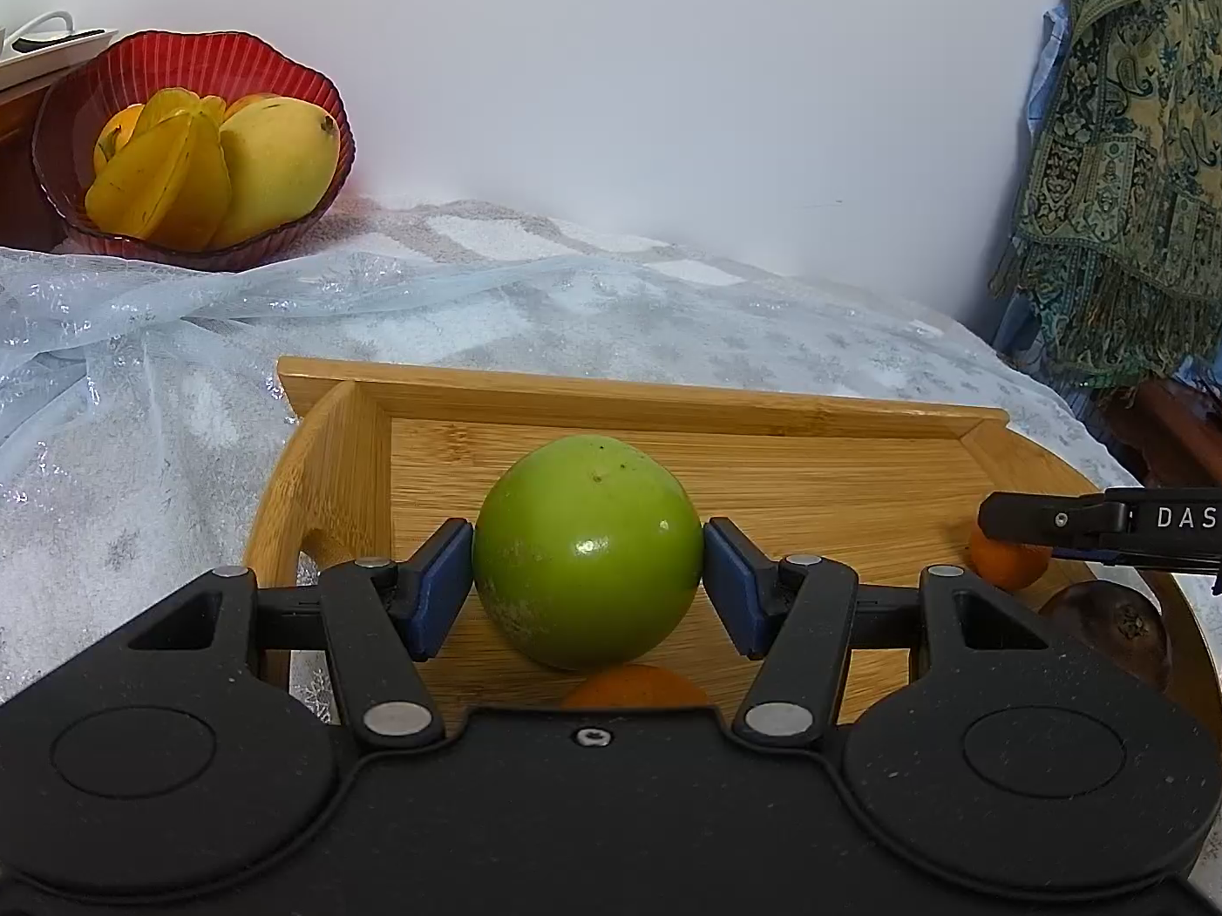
**Question:** Could you tell me the width of the round green fruit at (587, 539)?
**Answer:** 5.1 cm

**Question:** How far is the red bowl from me, looking through this camera?
**Answer:** 33.7 cm

**Question:** How far is the dark brown fruit at (1119, 627) from me, looking through this camera?
**Answer:** 15.3 cm

**Question:** From this vantage point, how far off is the wooden tray?
**Answer:** 25.9 cm

